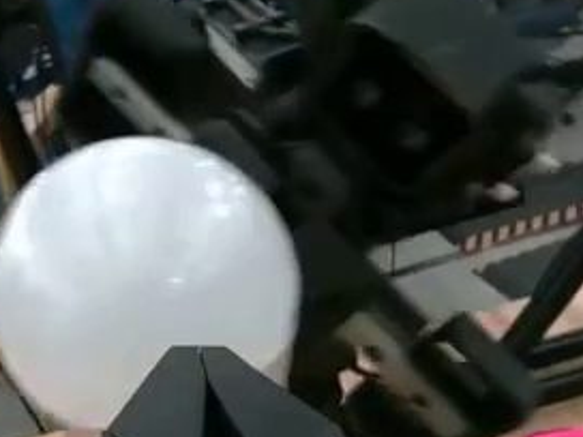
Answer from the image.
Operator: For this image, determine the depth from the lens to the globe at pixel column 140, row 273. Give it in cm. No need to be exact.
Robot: 11 cm
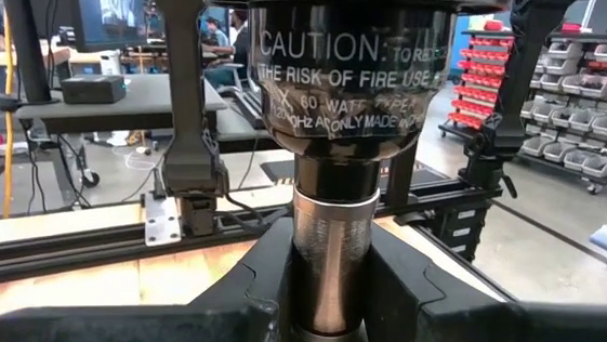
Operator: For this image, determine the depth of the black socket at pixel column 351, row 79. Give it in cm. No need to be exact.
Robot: 6 cm
